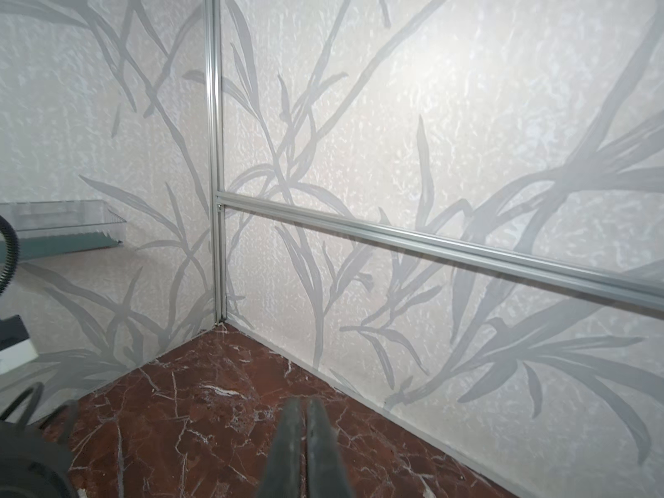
### How far off is the point at <315, 359> from whoever took this picture?
about 77.8 centimeters

### At what distance from the camera does the point at <447, 151> appear?
about 52.5 centimeters

### Estimate depth: the point at <529, 436>.
about 54.7 centimeters

### distance from the point at <44, 349> to the point at <530, 85>?
about 102.9 centimeters

### What's the distance from my viewpoint to the point at <144, 399>?
about 58.6 centimeters

